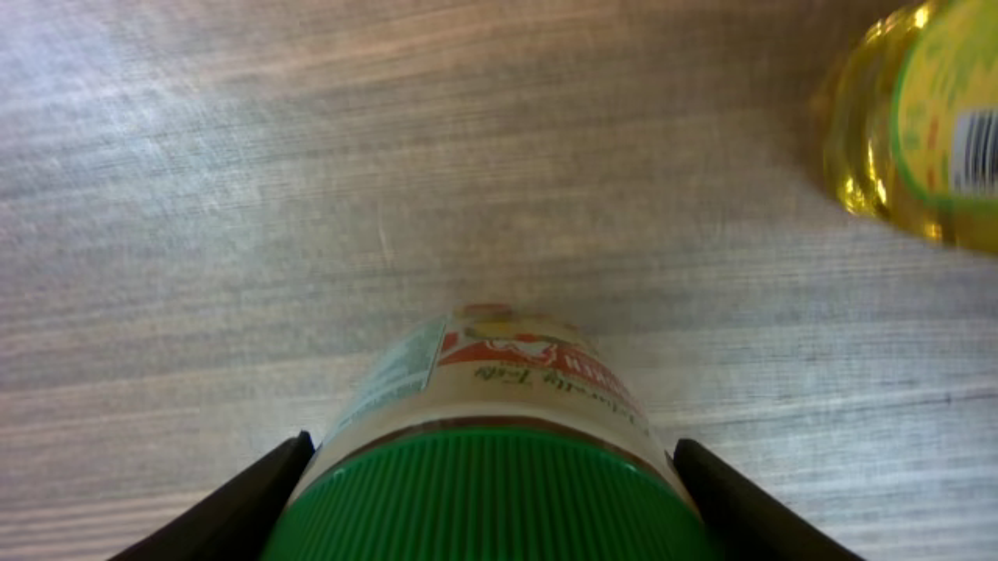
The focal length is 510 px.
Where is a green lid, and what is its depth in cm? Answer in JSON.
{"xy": [462, 493], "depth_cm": 5.9}
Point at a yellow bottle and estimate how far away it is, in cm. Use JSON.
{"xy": [913, 111], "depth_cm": 11.3}
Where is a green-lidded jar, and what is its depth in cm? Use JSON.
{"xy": [490, 458], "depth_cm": 6.3}
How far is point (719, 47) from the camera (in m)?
0.142
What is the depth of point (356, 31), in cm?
14.4
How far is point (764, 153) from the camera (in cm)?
14.8
